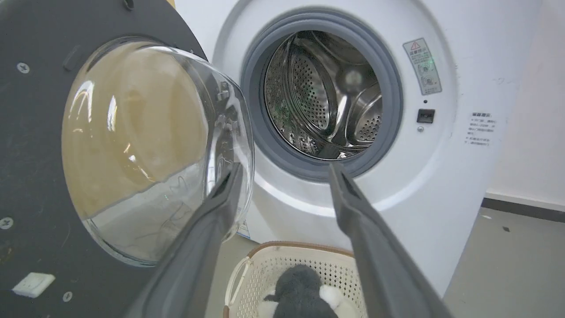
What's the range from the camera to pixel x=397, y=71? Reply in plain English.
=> About 13.0 inches.
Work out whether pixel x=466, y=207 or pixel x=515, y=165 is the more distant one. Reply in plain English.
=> Pixel x=515, y=165 lies farther out.
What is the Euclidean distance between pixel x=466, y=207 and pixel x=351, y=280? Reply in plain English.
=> Approximately 12.4 inches.
